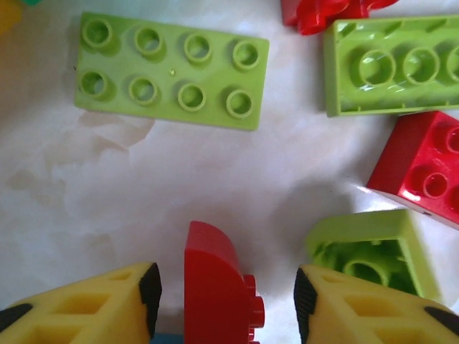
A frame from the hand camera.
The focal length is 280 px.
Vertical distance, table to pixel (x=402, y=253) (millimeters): 31
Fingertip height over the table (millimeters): 19
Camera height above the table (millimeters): 109
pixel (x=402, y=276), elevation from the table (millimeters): 29
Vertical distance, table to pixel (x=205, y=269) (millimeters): 32
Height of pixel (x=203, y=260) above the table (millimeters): 32
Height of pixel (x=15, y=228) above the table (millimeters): 0
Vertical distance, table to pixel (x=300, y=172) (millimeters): 0
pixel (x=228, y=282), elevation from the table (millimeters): 32
